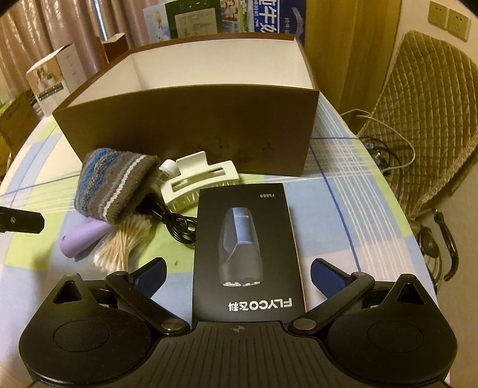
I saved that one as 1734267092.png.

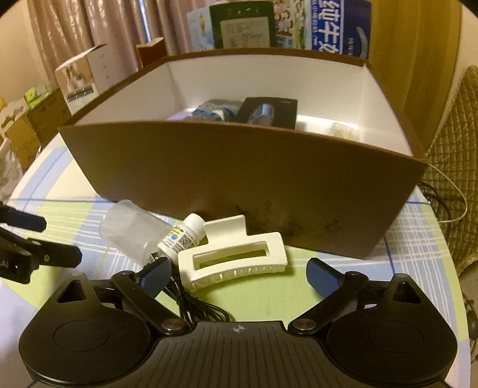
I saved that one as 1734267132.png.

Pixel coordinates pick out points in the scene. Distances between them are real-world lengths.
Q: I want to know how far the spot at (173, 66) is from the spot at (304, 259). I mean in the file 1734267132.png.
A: 37.8 cm.
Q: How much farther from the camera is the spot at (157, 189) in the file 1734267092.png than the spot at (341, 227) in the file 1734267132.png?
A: 8.4 cm.
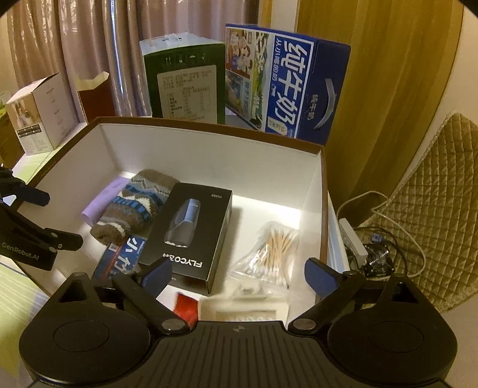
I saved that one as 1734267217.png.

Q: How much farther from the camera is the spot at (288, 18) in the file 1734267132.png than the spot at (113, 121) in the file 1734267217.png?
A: 8.8 cm.
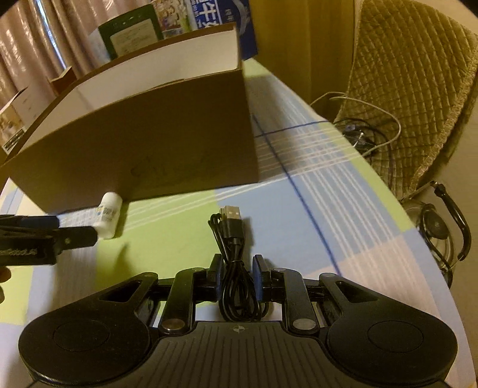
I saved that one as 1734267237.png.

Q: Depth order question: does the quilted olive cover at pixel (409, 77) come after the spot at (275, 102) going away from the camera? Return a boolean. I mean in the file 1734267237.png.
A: True
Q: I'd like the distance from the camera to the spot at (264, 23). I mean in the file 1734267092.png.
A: 39.0 cm.
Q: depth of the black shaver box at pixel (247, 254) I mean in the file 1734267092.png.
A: 14.6 cm.
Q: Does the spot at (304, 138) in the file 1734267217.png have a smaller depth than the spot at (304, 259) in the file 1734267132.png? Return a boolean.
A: False
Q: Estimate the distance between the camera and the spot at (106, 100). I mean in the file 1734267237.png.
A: 35.8 cm.
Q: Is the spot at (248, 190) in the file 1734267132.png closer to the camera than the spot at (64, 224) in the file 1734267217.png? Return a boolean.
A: True
